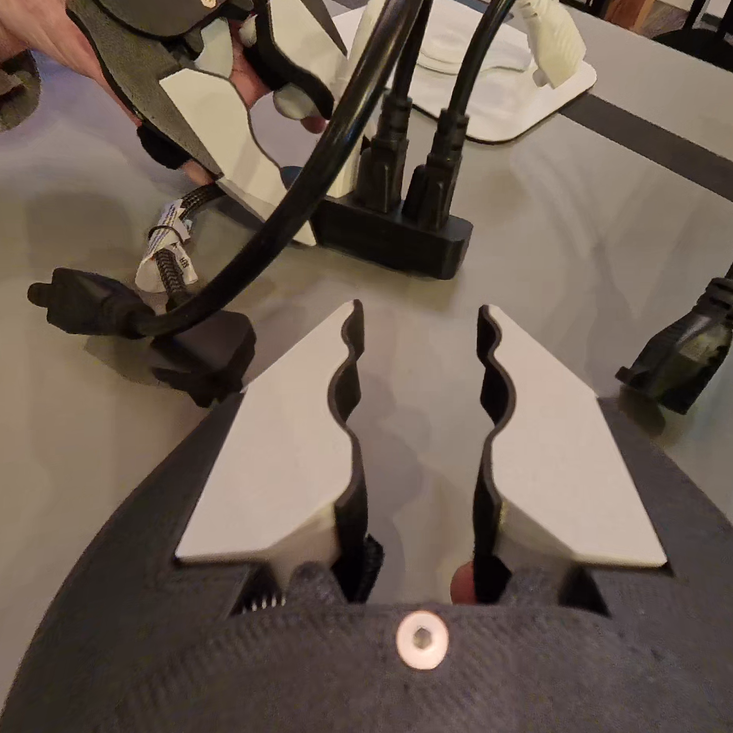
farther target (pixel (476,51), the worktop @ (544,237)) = worktop @ (544,237)
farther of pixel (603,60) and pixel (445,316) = pixel (603,60)
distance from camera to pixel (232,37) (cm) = 21.7
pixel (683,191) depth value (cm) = 26.8
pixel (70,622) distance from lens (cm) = 6.2
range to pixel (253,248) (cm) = 12.1
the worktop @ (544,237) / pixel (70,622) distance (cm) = 27.0
